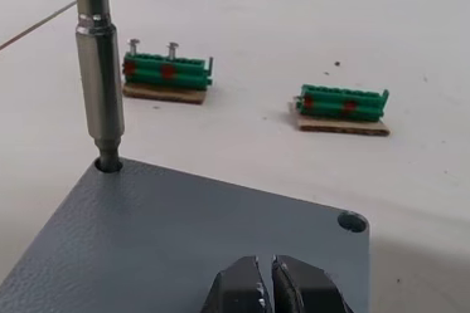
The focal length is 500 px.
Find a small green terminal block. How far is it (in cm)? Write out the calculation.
Position in the image: (332, 102)
Edges: (296, 100), (384, 106)
Span in pixels = sqrt((384 - 296)^2 + (106 - 100)^2) = 88 px
True span ≈ 5.0 cm
Depth = focal length * true span / span in pixels = 500 * 5.0 / 88 = 28.4 cm
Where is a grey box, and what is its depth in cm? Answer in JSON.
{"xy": [110, 284], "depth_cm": 10.7}
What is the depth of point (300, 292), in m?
0.080
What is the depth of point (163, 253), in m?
0.115
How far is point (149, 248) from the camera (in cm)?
11.6
